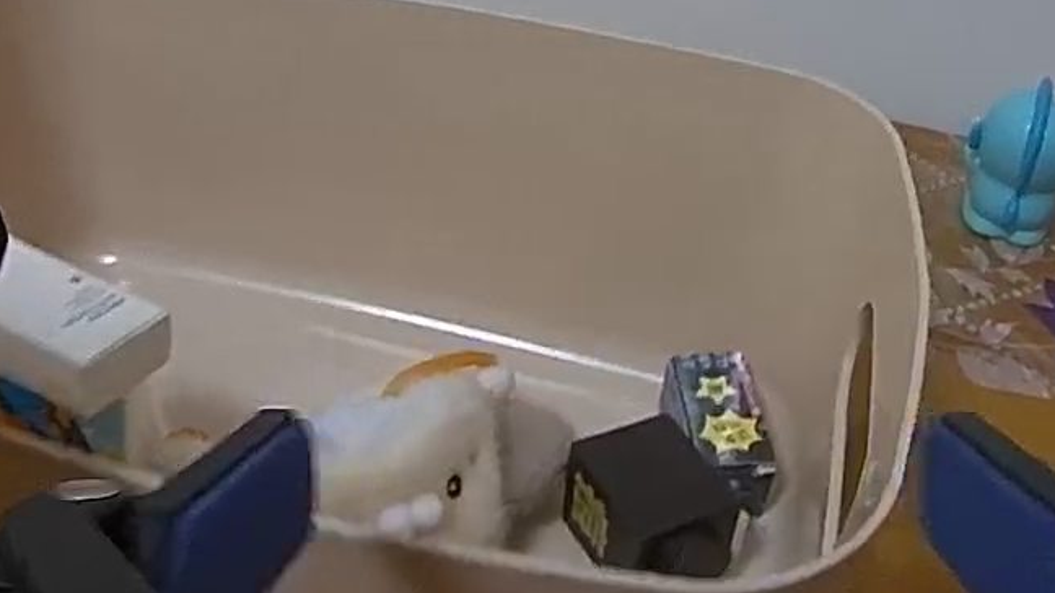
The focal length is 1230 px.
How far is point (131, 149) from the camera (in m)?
0.403
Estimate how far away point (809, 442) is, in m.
0.344
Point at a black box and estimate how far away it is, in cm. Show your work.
Position in the image: (642, 494)
Edge pixels: (565, 480), (736, 504)
Span in the image = √((736 - 565)² + (504 - 480)²) = 173 px
Real span ≈ 4.7 cm
Distance from the camera = focal length × real span / span in the image = 1230 × 4.7 / 173 = 33.4 cm
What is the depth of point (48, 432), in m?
0.263
